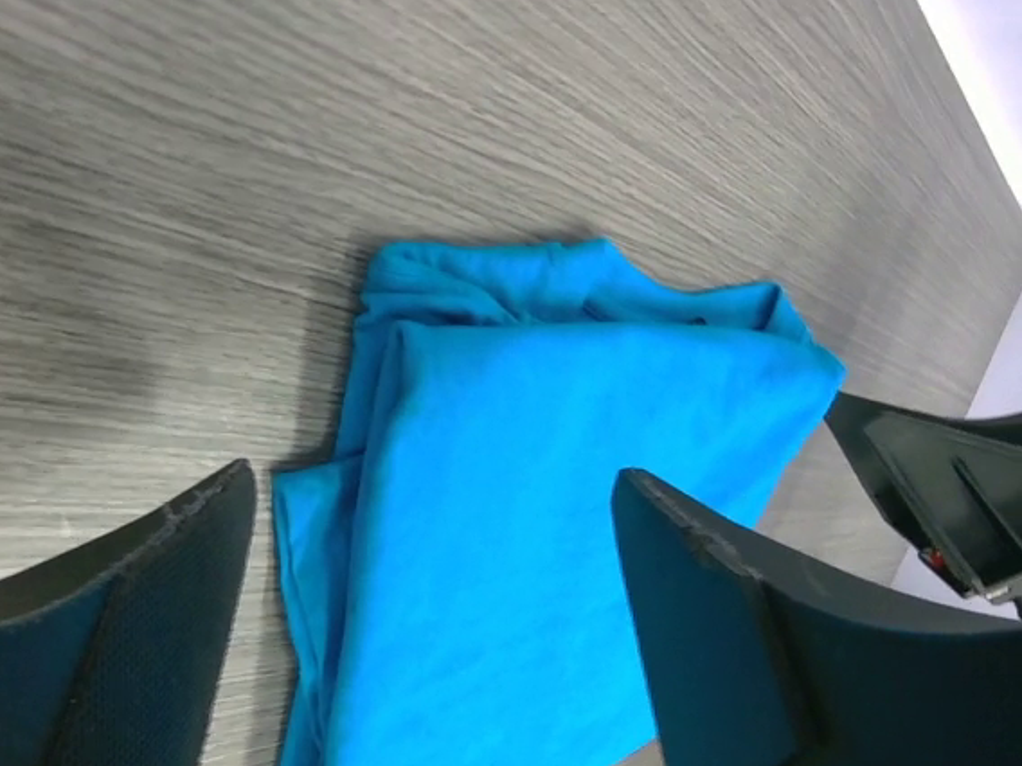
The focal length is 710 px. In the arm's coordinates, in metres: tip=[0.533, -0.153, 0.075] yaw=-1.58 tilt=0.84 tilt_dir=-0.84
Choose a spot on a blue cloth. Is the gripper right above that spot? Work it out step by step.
Blue cloth: at (472, 682)
Going straight down, the gripper lands at: (307, 403)
Gap right in the picture ~ 0.042 m
Gap up in the picture ~ -0.106 m
Picture right, in the arm's axes = (cos(yaw), sin(yaw)) = (cos(-1.58), sin(-1.58)) = (-0.009, -1.000)
Picture up, in the arm's axes = (-sin(yaw), cos(yaw)) = (1.000, -0.009)
Move = gap right * picture right + gap up * picture up = 0.042 * (-0.009, -1.000) + (-0.106) * (1.000, -0.009) = (-0.106, -0.041) m
Target = tip + move = (0.533, -0.153) + (-0.106, -0.041) = (0.427, -0.194) m
Length of the move = sqrt((-0.106)**2 + (-0.041)**2) = 0.114 m
Lined up (within 0.02 m)? 0.114 >= 0.02, so no
